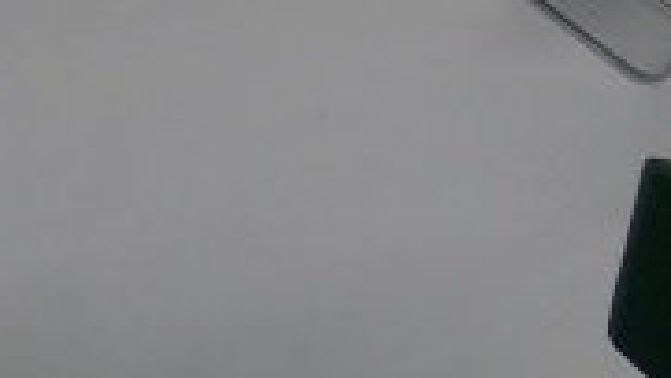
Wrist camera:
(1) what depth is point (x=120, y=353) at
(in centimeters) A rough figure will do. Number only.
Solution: 17
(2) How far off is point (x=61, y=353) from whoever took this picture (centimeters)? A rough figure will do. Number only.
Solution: 16
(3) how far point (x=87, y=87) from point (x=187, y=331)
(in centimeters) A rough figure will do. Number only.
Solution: 8
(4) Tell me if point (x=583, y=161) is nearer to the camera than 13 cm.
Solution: nope
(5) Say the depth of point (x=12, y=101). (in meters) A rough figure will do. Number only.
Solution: 0.20
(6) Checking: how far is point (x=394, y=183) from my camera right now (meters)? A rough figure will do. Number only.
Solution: 0.22
